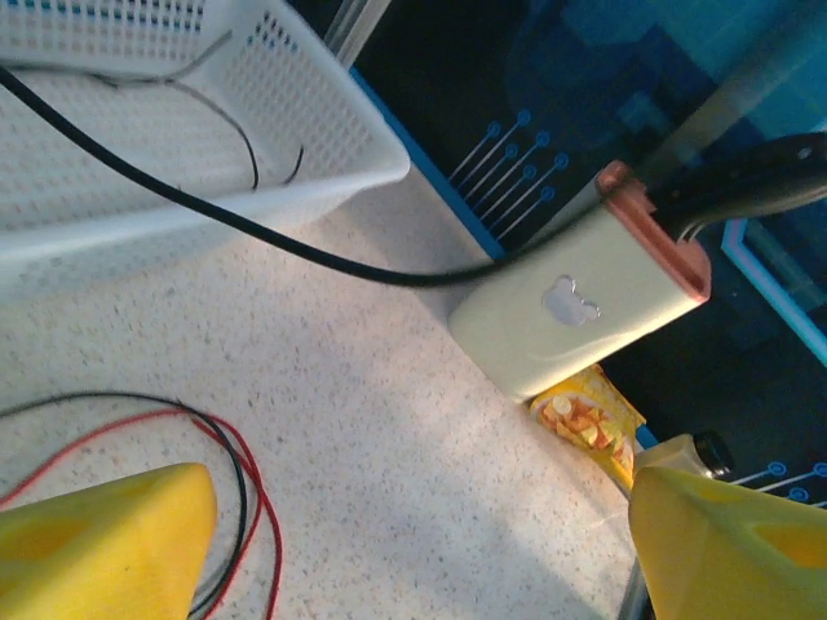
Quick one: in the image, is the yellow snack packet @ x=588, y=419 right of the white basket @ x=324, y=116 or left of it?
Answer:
right
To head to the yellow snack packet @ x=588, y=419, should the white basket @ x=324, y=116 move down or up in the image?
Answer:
down
